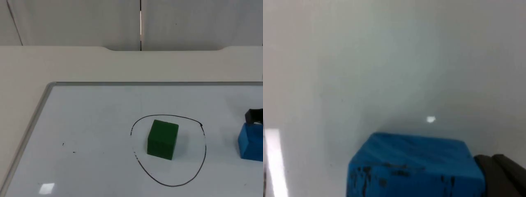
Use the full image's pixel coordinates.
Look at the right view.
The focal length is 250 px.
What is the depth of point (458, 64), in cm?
13.3
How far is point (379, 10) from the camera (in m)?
0.135
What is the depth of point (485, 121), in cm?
13.4
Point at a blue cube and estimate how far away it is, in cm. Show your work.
Position in the image: (415, 166)
Endpoints: (349, 164), (476, 164)
Apparent size = 476 - 349 = 127 px
Physical size ~ 5.3 cm
Distance = focal length * physical size / apparent size = 250 * 5.3 / 127 = 10.4 cm
